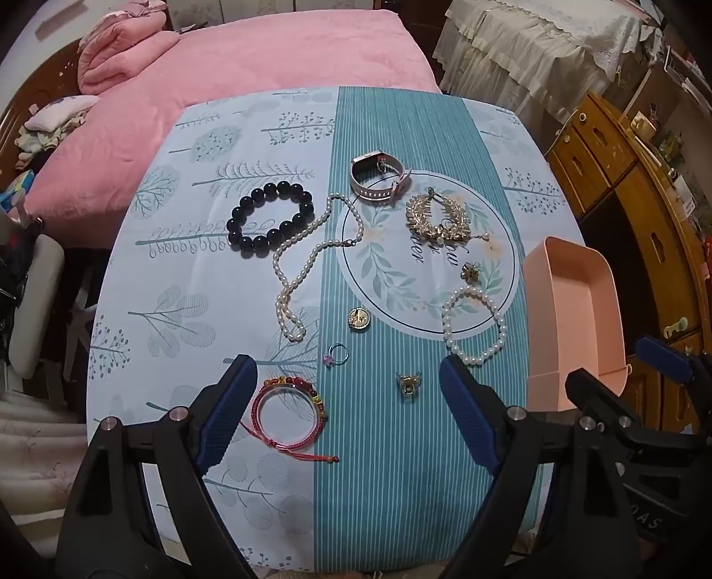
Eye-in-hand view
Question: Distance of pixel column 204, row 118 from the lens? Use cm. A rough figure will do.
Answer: Estimated at 37 cm.

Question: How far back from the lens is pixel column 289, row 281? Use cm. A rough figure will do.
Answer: Looks like 25 cm.

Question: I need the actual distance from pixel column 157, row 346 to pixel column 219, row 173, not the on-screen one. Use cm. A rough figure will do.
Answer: Best guess: 22 cm.

